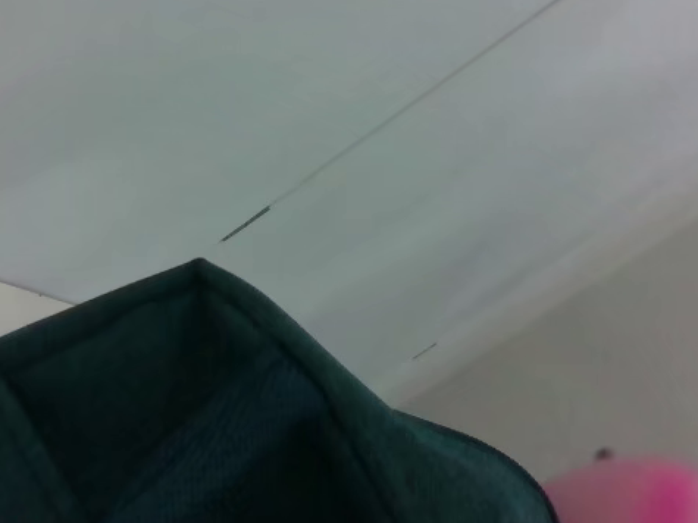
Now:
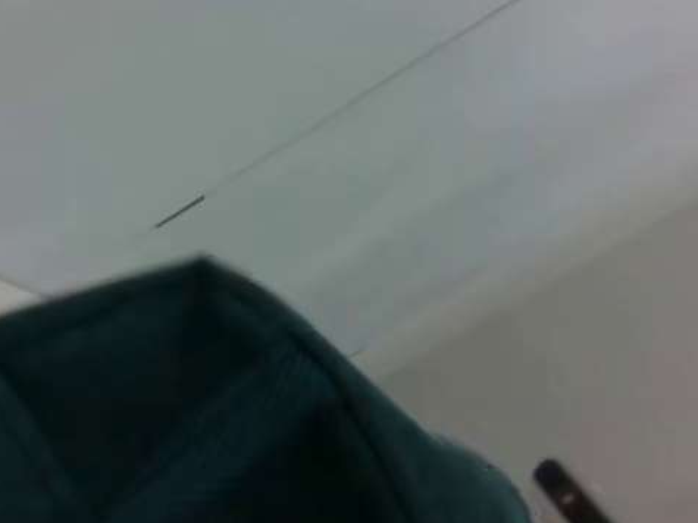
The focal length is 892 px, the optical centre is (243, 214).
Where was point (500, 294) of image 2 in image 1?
[578, 278]
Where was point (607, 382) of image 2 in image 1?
[696, 362]
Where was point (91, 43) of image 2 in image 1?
[146, 72]
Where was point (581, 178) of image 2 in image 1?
[657, 156]
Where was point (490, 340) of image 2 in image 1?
[569, 324]
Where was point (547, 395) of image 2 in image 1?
[633, 379]
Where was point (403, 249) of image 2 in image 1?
[474, 241]
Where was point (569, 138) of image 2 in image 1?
[643, 118]
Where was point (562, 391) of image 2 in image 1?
[648, 373]
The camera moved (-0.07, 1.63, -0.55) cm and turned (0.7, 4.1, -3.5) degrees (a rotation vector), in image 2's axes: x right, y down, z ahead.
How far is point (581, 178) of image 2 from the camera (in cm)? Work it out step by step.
Same point in image 1: (657, 156)
Lens distortion: small
With the camera's turn undone = (657, 156) rotated by (-0.7, -4.1, 3.5) degrees = (584, 191)
Disparity in y = 191 - 178 = 13 px
Pixels from centre = 191 - 214 = -23 px
Depth = (focal length * move down - pixels from centre * move ahead) / disparity = (892 * 1.63 - (-23) * (-0.55)) / 13 = (1453.96 - 12.65) / 13 = 1441.31 / 13 = 110.9 cm
